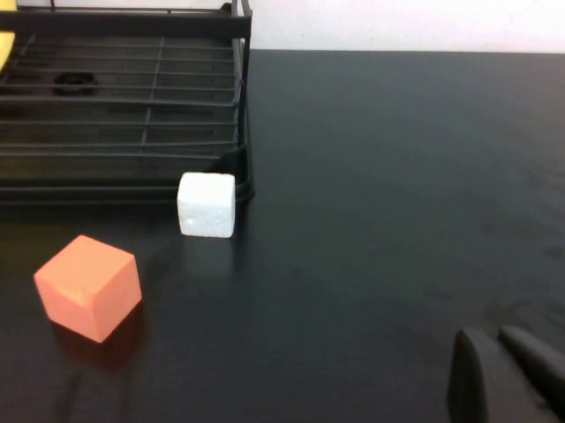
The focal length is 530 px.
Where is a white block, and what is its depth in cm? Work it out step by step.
Location: (207, 194)
Edge pixels: (205, 237), (207, 173)
Apparent size = sqrt((207 - 205)**2 + (237 - 173)**2) = 64 px
True size ~ 4.2 cm
Distance from the camera = focal length * true size / apparent size = 530 * 4.2 / 64 = 34.8 cm
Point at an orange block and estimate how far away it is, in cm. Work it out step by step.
Location: (86, 285)
Edge pixels: (56, 322), (121, 250)
Apparent size = sqrt((121 - 56)**2 + (322 - 250)**2) = 97 px
True size ~ 5.2 cm
Distance from the camera = focal length * true size / apparent size = 530 * 5.2 / 97 = 28.4 cm
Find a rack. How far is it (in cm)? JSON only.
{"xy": [81, 81], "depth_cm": 49.2}
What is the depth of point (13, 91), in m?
0.471
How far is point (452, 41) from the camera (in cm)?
64.5
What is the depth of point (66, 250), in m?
0.294
